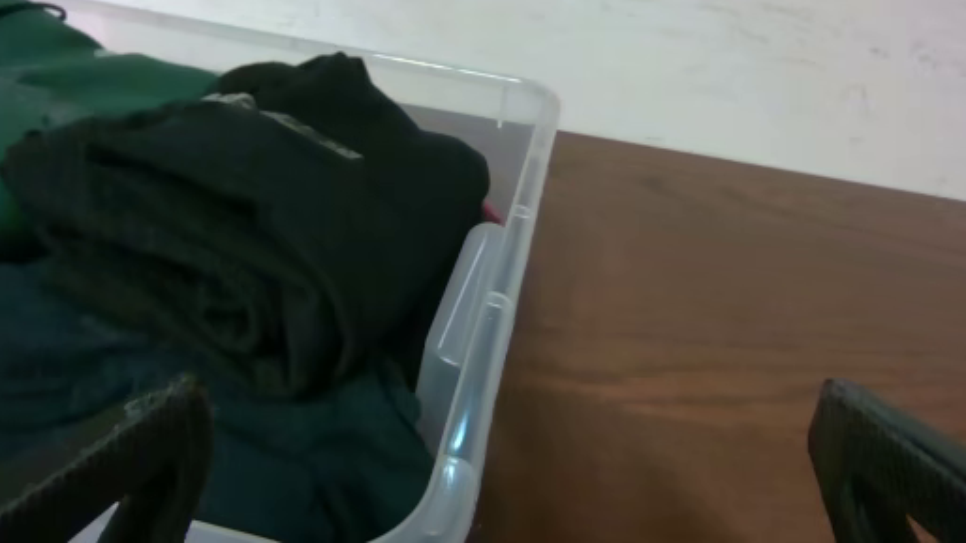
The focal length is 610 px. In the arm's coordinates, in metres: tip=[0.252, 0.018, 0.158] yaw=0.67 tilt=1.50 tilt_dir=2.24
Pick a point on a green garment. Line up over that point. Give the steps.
Green garment: at (15, 74)
Where the gripper would land: below the picture
Offset right in the picture ≈ -0.202 m
Offset up in the picture ≈ 0.174 m
Picture right, in the arm's axes = (cos(yaw), sin(yaw)) = (cos(0.67), sin(0.67)) = (0.784, 0.621)
Picture up, in the arm's axes = (-sin(yaw), cos(yaw)) = (-0.621, 0.784)
Move = offset right × picture right + offset up × picture up = -0.202 × (0.784, 0.621) + 0.174 × (-0.621, 0.784) = (-0.266, 0.011) m
Target = tip + move = (0.252, 0.018) + (-0.266, 0.011) = (-0.014, 0.029) m
Distance to move = √((-0.266)² + 0.011²) = 0.266 m
Lined up to begin with (within 0.02 m)? 0.266 ≥ 0.02, so no
